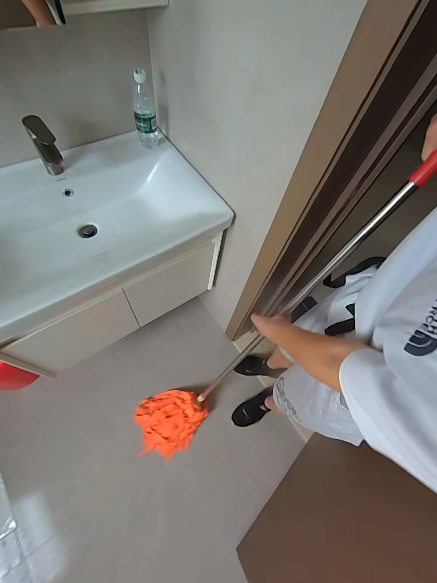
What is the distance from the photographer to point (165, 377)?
1438mm

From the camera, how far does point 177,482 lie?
1.209m

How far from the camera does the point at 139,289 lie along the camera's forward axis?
1.025 m

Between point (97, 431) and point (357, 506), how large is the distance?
46.71 inches

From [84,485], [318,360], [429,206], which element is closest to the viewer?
[318,360]

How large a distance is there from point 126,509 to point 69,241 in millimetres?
1196

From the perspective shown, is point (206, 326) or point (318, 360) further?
point (206, 326)

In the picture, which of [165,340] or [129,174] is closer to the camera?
[129,174]

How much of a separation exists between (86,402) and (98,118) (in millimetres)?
1267

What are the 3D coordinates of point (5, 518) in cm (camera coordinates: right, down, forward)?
(-90.1, 95.9, 110.0)

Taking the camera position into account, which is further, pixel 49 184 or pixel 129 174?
pixel 129 174

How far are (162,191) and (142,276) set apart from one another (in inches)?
13.10

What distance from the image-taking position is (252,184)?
2.468 feet

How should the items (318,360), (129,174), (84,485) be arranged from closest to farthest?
(318,360)
(129,174)
(84,485)

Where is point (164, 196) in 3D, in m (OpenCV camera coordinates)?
(-0.195, -0.345, 0.947)

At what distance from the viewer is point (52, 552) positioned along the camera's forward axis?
3.579 ft

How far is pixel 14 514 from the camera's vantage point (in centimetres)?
111.5

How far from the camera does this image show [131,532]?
3.741 feet

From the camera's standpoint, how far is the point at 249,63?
0.557 m

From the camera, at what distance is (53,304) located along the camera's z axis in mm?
624

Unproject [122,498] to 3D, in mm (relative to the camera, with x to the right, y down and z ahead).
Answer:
(-443, 954, 1201)

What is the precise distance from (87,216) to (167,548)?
4.521 feet

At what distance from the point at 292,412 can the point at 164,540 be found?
0.911 m
